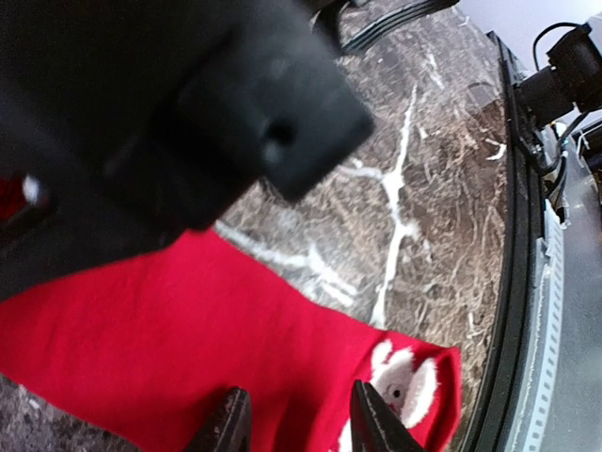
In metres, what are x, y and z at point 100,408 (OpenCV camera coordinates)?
(-0.062, 0.058, 0.080)

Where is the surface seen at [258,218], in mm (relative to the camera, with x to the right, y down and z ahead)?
(-14, -3, 127)

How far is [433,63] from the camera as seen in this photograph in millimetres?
240

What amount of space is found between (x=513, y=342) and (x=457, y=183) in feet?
0.398

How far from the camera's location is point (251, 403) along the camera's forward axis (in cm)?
10.2

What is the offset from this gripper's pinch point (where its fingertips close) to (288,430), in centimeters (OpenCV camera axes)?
(-0.4, 2.2, 1.2)

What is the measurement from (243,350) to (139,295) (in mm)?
40

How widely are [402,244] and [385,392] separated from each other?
0.073 m

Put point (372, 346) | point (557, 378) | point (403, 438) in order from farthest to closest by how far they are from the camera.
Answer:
1. point (557, 378)
2. point (372, 346)
3. point (403, 438)

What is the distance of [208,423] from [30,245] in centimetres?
5.5

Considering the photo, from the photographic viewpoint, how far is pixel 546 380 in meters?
0.192

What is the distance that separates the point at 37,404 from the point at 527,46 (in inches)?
28.77

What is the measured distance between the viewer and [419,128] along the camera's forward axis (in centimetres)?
19.6

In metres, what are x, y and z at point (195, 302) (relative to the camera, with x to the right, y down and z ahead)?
(-0.033, 0.026, 0.105)

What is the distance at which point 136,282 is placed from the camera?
0.098m

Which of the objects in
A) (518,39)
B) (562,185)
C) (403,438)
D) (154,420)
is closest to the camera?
(403,438)

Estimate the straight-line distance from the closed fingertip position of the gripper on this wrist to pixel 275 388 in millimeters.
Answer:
19

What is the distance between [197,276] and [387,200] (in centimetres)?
10.2

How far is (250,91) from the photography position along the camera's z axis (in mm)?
25

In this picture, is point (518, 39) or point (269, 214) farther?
point (518, 39)

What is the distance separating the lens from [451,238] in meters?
0.178

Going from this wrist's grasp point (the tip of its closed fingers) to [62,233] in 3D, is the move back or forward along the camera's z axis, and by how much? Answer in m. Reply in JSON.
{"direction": "back", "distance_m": 0.048}

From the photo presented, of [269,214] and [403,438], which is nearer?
[403,438]

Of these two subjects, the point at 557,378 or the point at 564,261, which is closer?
the point at 557,378

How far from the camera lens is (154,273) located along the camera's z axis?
101 millimetres

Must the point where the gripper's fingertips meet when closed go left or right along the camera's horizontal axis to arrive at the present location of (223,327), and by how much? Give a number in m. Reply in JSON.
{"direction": "left", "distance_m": 0.026}

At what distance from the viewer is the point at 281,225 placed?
0.428ft
